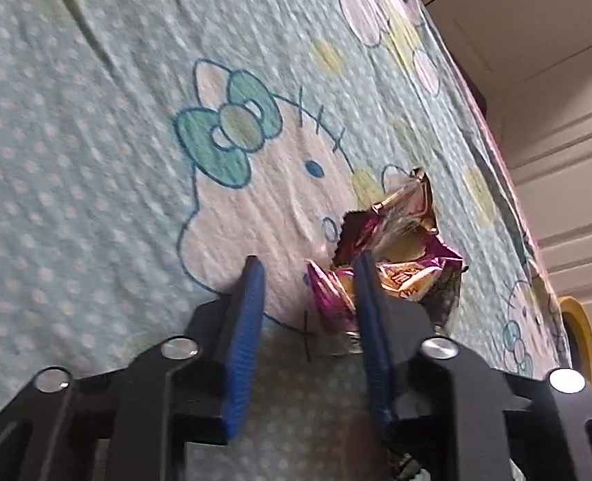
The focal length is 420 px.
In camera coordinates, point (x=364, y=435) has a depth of 5.8 inches.
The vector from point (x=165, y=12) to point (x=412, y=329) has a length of 4.9 inches.
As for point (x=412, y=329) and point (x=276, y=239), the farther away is point (x=276, y=239).
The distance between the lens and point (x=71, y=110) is 4.0 inches.
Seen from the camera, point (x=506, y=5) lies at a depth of 42.1 inches.
